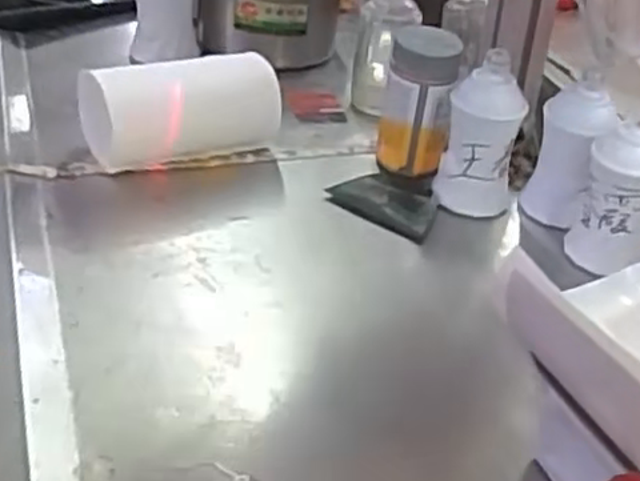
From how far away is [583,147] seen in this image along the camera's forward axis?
0.58 metres

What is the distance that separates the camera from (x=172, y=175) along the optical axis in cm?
64.9

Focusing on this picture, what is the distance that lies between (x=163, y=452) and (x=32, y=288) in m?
0.14

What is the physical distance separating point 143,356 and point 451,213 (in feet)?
0.83

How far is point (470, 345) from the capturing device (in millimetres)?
545

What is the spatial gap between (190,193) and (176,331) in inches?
6.27

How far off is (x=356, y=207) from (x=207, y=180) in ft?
0.38

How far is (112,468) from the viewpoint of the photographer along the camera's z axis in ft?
1.38

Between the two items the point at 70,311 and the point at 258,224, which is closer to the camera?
the point at 70,311

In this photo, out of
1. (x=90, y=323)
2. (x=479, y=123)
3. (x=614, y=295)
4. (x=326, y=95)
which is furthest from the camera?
(x=326, y=95)

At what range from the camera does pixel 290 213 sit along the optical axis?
0.62 metres

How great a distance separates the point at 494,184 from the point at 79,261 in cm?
28.5

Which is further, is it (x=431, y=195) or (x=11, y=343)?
(x=431, y=195)

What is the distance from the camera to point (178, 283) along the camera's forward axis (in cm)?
54.1

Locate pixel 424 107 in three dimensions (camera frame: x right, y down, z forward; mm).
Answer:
(78, -99, 627)

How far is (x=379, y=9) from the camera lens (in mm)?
709

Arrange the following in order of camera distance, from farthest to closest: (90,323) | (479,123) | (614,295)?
(479,123), (90,323), (614,295)

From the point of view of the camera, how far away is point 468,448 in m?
0.51

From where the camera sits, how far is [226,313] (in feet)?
1.70

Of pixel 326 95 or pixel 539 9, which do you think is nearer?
pixel 539 9

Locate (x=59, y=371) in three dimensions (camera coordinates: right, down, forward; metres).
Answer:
(-0.131, 0.066, 0.469)

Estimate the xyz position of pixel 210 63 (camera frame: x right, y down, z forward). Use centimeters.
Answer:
(-8.2, -13.6, 66.3)

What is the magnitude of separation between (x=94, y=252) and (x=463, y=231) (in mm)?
248
